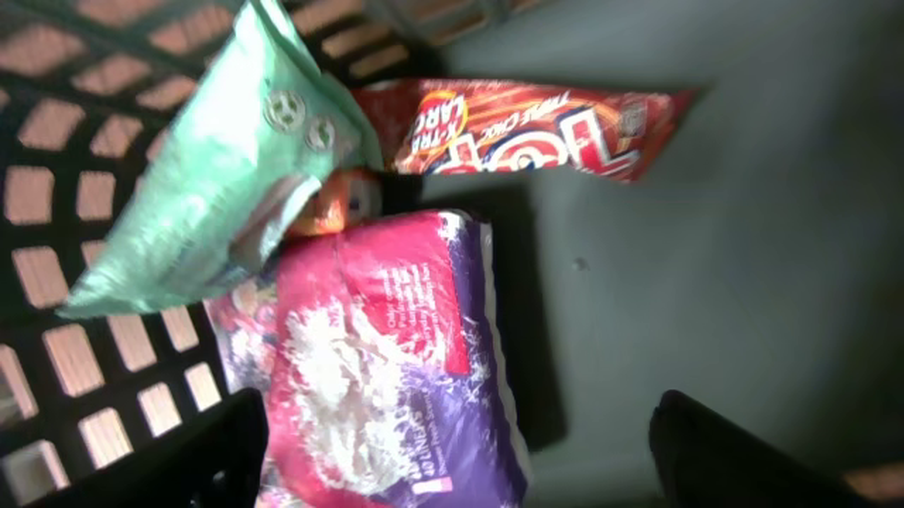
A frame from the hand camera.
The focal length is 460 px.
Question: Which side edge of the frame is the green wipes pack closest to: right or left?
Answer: Left

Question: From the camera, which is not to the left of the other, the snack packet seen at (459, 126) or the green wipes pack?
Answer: The snack packet

